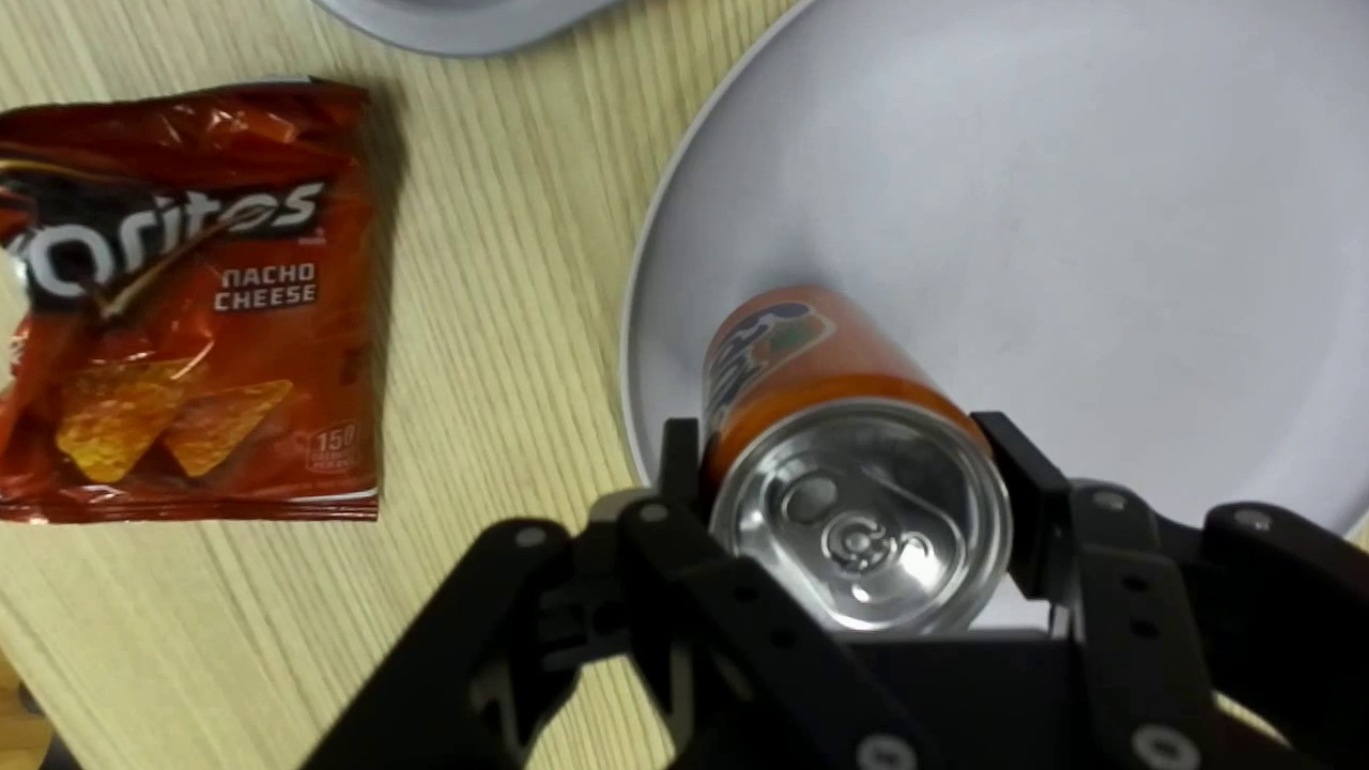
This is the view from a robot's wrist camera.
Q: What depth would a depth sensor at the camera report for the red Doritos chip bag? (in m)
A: 0.203 meters.
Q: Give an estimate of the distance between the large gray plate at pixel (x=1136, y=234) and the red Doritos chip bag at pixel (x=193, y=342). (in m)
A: 0.273 meters.
